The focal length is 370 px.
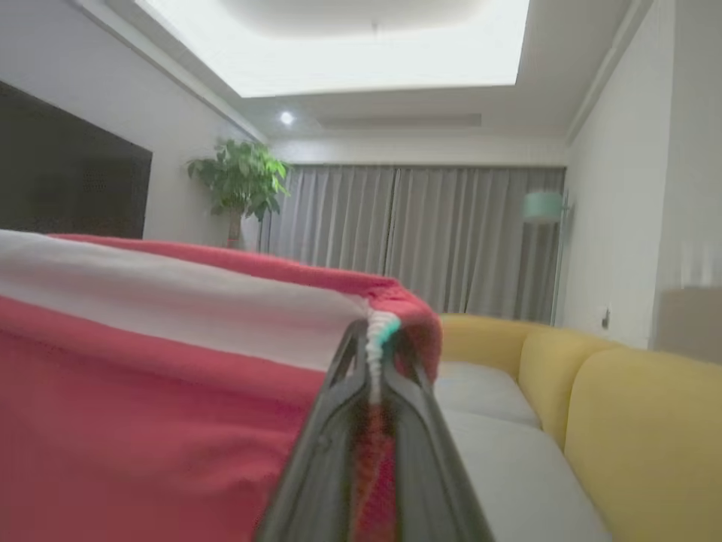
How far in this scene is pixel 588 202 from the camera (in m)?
2.528

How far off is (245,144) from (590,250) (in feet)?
9.412

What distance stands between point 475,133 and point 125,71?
2.867 meters

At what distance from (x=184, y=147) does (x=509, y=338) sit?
9.598 ft

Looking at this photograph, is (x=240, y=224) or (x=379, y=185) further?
(x=379, y=185)

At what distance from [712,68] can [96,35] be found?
10.722ft

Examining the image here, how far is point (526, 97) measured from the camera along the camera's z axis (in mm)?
2950

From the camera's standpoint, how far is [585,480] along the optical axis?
3.118ft

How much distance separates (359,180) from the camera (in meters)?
3.938

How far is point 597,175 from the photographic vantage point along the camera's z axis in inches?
94.17

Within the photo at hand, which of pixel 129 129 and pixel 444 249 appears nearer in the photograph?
pixel 129 129

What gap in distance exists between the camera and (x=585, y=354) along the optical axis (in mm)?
1292

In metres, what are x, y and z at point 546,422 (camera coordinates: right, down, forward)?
(0.736, 0.600, 1.396)

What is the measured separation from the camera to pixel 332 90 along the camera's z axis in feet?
10.159

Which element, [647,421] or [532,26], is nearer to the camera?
[647,421]

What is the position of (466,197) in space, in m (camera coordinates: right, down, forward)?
(1.020, -0.705, 3.604)

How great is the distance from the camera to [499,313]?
3406 millimetres

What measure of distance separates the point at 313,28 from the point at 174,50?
45.91 inches

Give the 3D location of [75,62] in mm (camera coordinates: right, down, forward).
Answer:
(-1702, -1246, 2276)

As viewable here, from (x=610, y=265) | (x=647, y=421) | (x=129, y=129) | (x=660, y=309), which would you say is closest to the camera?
(x=647, y=421)

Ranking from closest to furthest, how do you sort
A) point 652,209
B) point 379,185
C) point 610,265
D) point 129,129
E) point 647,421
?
1. point 647,421
2. point 652,209
3. point 610,265
4. point 129,129
5. point 379,185

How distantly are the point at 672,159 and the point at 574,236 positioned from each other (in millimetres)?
1434

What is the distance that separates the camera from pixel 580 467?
100.4 cm
